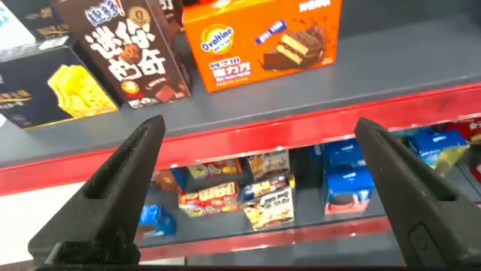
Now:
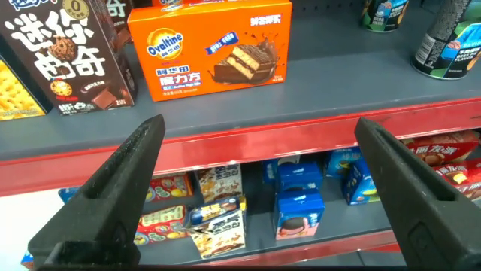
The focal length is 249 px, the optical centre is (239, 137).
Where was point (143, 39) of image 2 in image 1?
[197, 37]
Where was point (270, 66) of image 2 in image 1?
[319, 50]
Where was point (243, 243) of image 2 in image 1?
[292, 217]
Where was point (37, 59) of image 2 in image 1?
[110, 64]
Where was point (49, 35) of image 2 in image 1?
[119, 43]
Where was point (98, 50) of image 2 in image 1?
[158, 52]
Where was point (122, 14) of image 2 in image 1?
[170, 7]
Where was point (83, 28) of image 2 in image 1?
[146, 33]
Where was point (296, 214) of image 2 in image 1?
[345, 191]
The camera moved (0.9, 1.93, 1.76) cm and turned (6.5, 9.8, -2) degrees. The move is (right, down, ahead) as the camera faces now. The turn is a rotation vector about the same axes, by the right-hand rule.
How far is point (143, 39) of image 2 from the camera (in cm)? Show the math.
Match in image 1: (197, 37)
Lens distortion: small
Corrected for the turn = (197, 37) rotated by (-6.5, -9.8, 2) degrees = (157, 63)
Parallax in y = 63 - 39 = 24 px
Pixels from centre = 63 - 137 = -74 px
Depth = (focal length * move down - pixels from centre * move ahead) / parallax = (249 * 1.93 - (-74) * 1.76) / 24 = (480.57 - (-130.24)) / 24 = 610.81 / 24 = 25.5 cm
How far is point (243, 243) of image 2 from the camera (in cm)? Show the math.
Match in image 1: (292, 217)
Lens distortion: small
Corrected for the turn = (292, 217) rotated by (-6.5, -9.8, 2) degrees = (247, 249)
Parallax in y = 249 - 243 = 6 px, too small to triangulate
Estimated depth: about 56.5 cm
